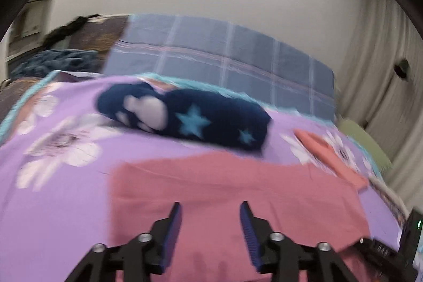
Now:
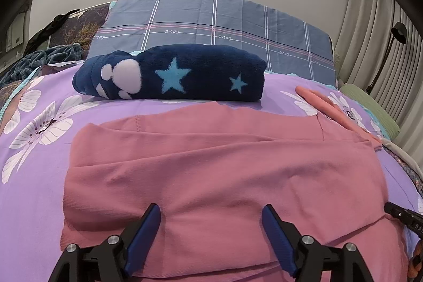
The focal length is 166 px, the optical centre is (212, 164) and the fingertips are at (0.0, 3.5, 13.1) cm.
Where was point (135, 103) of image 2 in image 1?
[158, 142]
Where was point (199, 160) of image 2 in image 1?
[214, 203]
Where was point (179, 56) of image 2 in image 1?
[200, 106]
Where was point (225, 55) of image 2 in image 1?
[238, 111]
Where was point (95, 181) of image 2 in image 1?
[134, 210]
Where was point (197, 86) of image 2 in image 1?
[211, 133]
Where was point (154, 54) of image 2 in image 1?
[177, 98]
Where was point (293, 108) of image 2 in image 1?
[289, 156]
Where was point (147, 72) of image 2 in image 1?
[169, 113]
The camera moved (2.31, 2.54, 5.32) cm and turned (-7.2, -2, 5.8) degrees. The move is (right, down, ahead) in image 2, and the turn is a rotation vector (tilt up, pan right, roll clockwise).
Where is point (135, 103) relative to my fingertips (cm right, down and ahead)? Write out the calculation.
Same point in image 1: (158, 142)
Lens distortion: too large to triangulate
Depth ≈ 21.0 cm
Right of the camera ≈ -11.3 cm
Down from the camera ≈ -8.8 cm
Offset = (right, down, depth) - fingertips = (-11.3, -8.8, 21.0) - (0.0, 3.5, 13.1) = (-11.3, -12.3, 7.9) cm
Between the fingers? no
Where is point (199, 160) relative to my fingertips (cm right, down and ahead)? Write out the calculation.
Same point in image 1: (214, 203)
Lens distortion: small
With the camera's turn undone = (214, 203) rotated by (7.2, 2, -5.8) degrees = (223, 181)
Parallax in x = 223 - 199 = 24 px
Pixels from centre = 223 - 212 = 11 px
Depth = (focal length · move right - pixels from centre · move ahead) / parallax = (166 · 2.31 - 11 · 5.32) / 24 = (383.46 - 58.52) / 24 = 324.94 / 24 = 13.5 cm
Right of the camera = (x - centre x) · depth / focal length = (199 - 212) · 13.5 / 166 = -1.1 cm
Down from the camera = (y - centre y) · depth / focal length = (160 - 164) · 13.5 / 166 = -0.3 cm
Offset = (right, down, depth) - fingertips = (-1.1, -0.3, 13.5) - (0.0, 3.5, 13.1) = (-1.1, -3.8, 0.4) cm
Between the fingers? no
